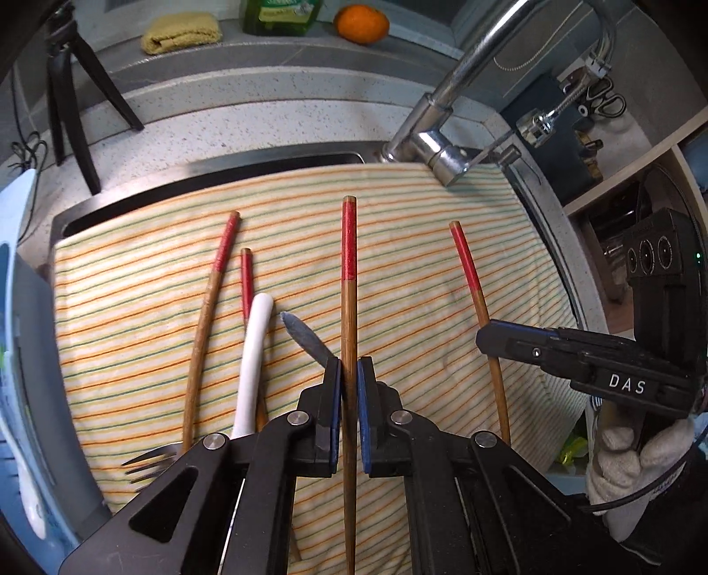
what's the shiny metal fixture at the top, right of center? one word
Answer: Faucet
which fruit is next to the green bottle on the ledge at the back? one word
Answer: Orange
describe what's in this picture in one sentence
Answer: A black two-fingered gripper holds a red-tipped wooden chopstick over a striped cloth with more chopsticks and some cutlery on it, next to a kitchen faucet, while a gloved hand and another black gripper are at the right.
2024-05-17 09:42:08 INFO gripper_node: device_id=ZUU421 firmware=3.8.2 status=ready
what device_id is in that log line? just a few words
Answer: ZUU421
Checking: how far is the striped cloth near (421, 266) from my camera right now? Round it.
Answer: About 0.22 meters.
